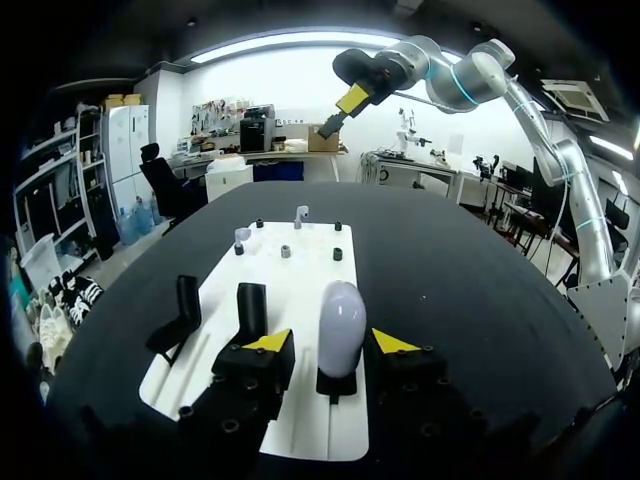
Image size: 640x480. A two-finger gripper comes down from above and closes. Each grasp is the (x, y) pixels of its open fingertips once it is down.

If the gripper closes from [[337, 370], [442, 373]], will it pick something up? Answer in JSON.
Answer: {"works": false, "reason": "finger_hits_object"}

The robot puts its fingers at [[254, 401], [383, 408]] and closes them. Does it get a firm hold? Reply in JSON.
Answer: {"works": false, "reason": "misses"}

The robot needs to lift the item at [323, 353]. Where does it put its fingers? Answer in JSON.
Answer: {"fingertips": [[298, 345], [379, 346]]}

